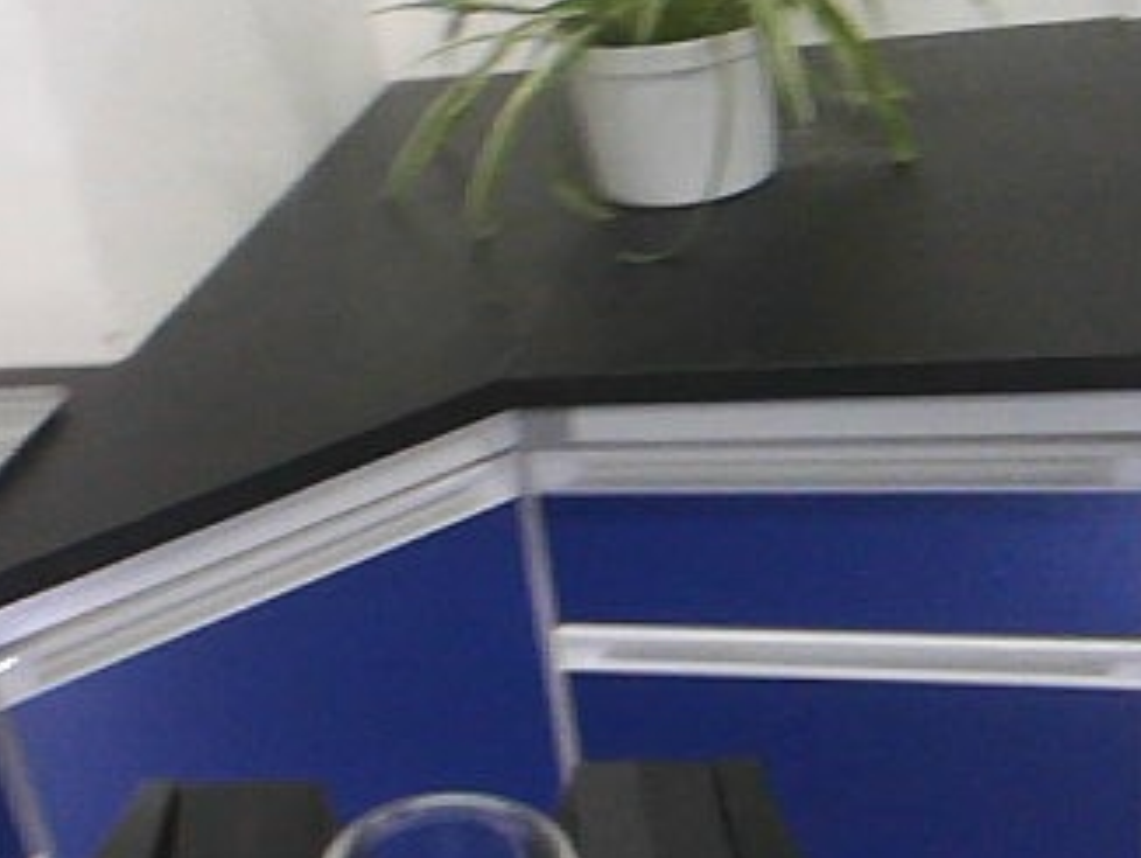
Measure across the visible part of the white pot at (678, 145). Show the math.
True span: about 12.8 cm
Edge pixels: (666, 42), (686, 206)
Span in pixels = sqrt((686 - 666)^2 + (206 - 42)^2) = 165 px
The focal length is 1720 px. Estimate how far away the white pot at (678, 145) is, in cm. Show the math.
Distance from the camera = focal length * true span / span in pixels = 1720 * 12.8 / 165 = 133.4 cm
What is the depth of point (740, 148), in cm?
129.2
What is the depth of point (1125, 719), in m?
1.117
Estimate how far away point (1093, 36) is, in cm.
151.2
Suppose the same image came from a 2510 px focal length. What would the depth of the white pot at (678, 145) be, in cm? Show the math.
Distance from the camera = focal length * true span / span in pixels = 2510 * 12.8 / 165 = 194.7 cm
